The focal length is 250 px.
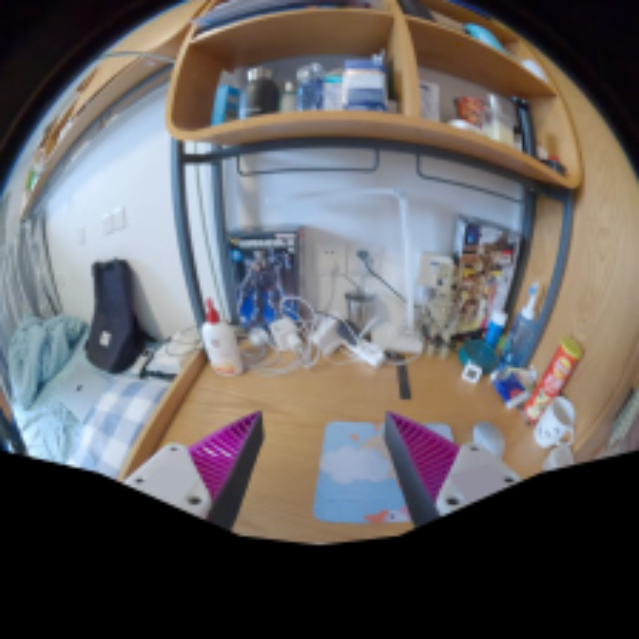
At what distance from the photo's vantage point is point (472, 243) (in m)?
0.52

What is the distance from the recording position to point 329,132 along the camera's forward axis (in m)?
0.37

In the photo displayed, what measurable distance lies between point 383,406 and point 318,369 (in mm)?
187

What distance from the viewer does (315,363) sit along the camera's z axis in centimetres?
62.4

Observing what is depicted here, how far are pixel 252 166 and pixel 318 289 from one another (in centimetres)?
39.8

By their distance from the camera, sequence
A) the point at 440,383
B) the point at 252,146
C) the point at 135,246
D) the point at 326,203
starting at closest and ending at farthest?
the point at 252,146 → the point at 440,383 → the point at 326,203 → the point at 135,246

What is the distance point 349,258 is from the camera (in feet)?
2.16

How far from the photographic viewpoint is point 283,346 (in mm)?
662

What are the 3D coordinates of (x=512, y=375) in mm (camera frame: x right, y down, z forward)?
(503, 148, 494)

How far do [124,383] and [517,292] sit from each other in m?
1.28

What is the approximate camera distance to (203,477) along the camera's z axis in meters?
0.07

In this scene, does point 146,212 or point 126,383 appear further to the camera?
point 146,212

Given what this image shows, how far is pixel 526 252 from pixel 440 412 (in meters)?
0.52

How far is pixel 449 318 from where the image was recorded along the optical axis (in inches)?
24.30

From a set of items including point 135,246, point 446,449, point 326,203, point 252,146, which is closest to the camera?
point 446,449

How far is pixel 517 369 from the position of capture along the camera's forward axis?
1.694 feet

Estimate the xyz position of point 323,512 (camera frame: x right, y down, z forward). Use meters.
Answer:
(0.006, 0.309, 0.308)

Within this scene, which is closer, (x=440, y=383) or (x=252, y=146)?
(x=252, y=146)

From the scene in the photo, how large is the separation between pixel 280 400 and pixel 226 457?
44.6cm

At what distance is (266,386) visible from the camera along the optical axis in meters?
0.56

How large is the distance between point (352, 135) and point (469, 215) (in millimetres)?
384

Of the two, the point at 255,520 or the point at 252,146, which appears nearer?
the point at 255,520

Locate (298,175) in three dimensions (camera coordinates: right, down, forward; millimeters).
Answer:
(-56, -368, 564)
